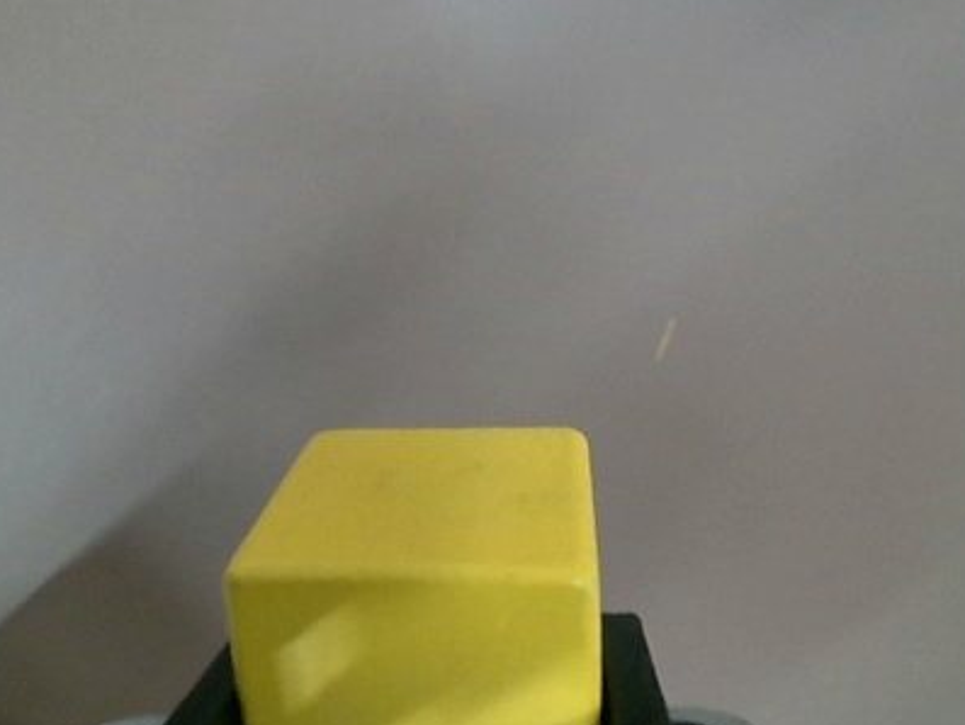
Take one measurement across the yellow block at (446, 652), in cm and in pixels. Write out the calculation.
True size ~ 4.9 cm
Endpoints: (234, 652), (599, 652)
Size in pixels = 599 - 234 = 365 px
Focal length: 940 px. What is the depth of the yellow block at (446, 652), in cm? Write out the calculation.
Depth = focal length * true size / size in pixels = 940 * 4.9 / 365 = 12.6 cm
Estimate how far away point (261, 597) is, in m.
0.124
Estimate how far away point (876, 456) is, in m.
0.475
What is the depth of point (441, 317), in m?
0.440
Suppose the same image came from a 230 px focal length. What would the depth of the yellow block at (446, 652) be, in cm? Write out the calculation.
Depth = focal length * true size / size in pixels = 230 * 4.9 / 365 = 3.1 cm
